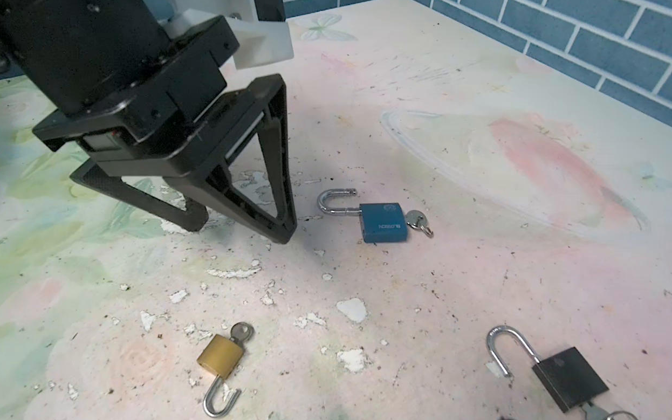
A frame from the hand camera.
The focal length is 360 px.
Taking depth into account, what's the distance between the small brass padlock at x=220, y=355 and the black square padlock at x=568, y=379?
Answer: Approximately 0.215 m
Between the point at x=81, y=114 and the small brass padlock at x=220, y=355, which is at greater depth?
Answer: The small brass padlock at x=220, y=355
Guess how far the point at x=333, y=58 is from the lens.
Answer: Approximately 0.532 m
Report the point-to-point distance between the point at x=324, y=149 and the point at x=333, y=58.
Answer: Approximately 0.203 m
What's the depth to the black square padlock at x=568, y=379?
Answer: Approximately 0.221 m
What distance is the point at x=7, y=376 from the camera at?
Answer: Approximately 0.215 m
I need to know: is the point at x=236, y=315 nearer the camera than the point at x=324, y=149 is? Return a boolean.
Answer: True
Tell me the distance from the viewpoint to the point at x=644, y=69.
Answer: Approximately 0.482 m
